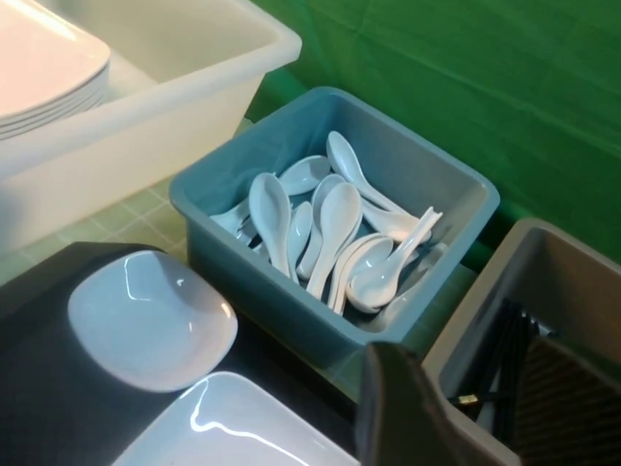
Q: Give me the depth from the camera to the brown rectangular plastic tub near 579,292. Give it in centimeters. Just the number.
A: 59.9
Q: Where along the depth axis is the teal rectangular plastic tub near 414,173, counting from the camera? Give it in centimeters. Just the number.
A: 66.8
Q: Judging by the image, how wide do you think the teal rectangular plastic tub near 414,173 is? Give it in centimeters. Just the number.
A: 21.5
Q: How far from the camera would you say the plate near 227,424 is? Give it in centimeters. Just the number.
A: 48.4
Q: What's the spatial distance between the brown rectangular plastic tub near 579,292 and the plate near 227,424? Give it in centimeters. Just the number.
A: 34.8
